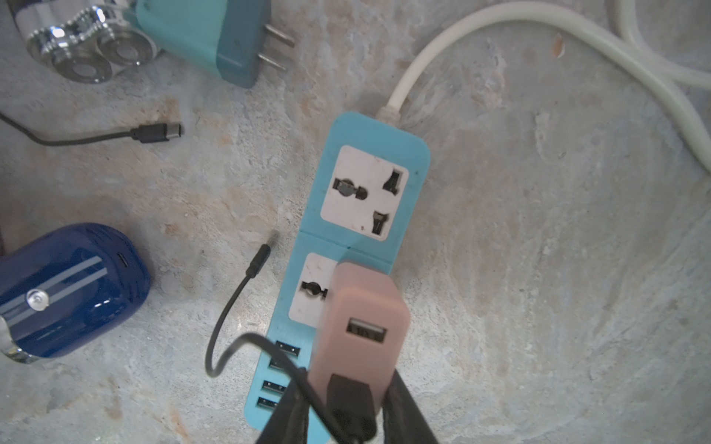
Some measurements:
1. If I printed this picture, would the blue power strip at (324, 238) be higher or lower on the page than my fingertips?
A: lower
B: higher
B
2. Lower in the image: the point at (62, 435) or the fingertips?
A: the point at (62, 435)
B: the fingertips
A
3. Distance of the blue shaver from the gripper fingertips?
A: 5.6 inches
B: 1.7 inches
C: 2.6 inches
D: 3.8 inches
A
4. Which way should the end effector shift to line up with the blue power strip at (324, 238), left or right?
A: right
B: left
B
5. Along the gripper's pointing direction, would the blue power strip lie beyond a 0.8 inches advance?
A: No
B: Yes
B
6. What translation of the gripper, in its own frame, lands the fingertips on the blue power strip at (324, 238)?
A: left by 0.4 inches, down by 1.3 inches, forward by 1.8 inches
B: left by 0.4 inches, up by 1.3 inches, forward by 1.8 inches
B
